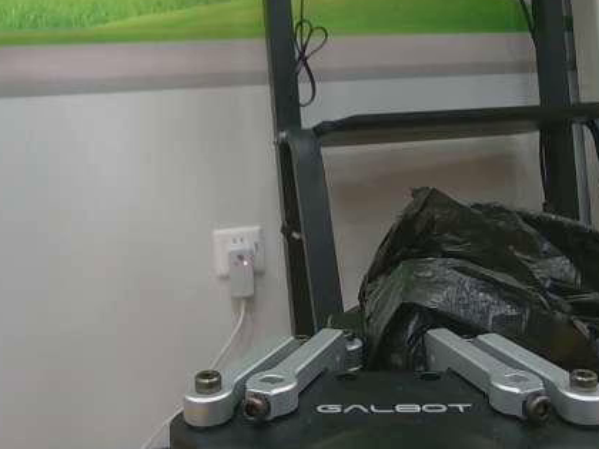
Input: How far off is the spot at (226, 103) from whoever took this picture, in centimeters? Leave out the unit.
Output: 101.6
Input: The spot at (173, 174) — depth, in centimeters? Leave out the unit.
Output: 100.8
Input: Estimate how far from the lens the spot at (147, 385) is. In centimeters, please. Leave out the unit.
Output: 102.2
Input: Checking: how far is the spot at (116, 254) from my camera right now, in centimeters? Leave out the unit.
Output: 100.0
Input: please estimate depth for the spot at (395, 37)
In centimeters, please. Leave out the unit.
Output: 106.4
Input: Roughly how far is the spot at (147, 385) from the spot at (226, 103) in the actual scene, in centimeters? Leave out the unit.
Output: 51.6
